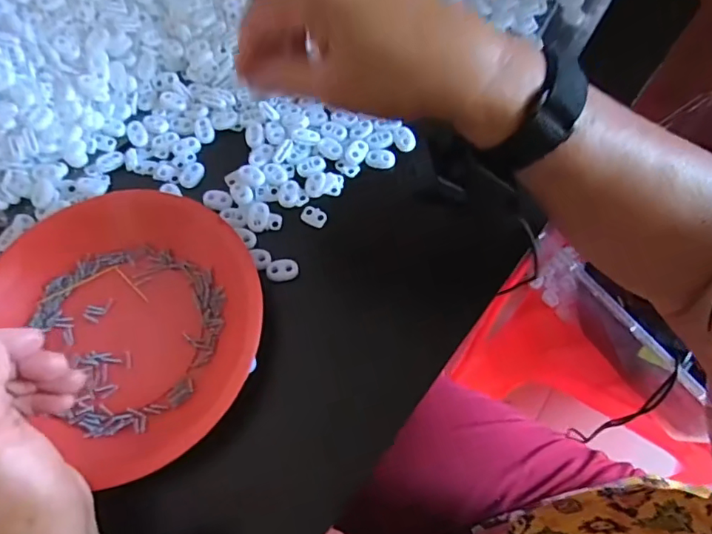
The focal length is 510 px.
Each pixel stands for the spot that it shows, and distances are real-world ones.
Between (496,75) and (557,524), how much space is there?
0.23m

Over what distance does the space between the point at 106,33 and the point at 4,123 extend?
107 millimetres

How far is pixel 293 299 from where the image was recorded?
388mm

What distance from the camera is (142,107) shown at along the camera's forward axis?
42.9 centimetres

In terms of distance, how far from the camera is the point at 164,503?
325mm

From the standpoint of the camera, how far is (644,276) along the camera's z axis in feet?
1.01

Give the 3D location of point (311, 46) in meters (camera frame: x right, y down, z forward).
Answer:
(-0.021, -0.103, 0.240)

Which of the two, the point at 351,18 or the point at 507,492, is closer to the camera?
the point at 351,18

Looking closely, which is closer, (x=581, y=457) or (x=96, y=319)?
(x=96, y=319)

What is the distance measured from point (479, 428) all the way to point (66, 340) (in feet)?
1.00

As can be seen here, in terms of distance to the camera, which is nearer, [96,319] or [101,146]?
[96,319]

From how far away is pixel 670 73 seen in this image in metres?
0.65

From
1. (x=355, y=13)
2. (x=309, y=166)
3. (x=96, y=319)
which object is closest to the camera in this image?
(x=355, y=13)

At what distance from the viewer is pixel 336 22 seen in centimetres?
23.0

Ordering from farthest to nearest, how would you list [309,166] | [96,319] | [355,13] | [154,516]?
[309,166]
[96,319]
[154,516]
[355,13]

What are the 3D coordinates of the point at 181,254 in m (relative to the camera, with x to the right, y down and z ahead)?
(-0.127, -0.009, 0.374)

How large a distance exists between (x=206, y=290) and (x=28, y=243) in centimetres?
12.9

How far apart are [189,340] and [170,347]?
1.3 centimetres

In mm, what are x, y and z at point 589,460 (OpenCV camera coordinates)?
(188, 156, 415)

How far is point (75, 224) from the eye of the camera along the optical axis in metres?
0.37

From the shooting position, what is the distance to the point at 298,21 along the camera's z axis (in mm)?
237

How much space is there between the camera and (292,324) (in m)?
0.38

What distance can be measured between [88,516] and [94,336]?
0.440ft
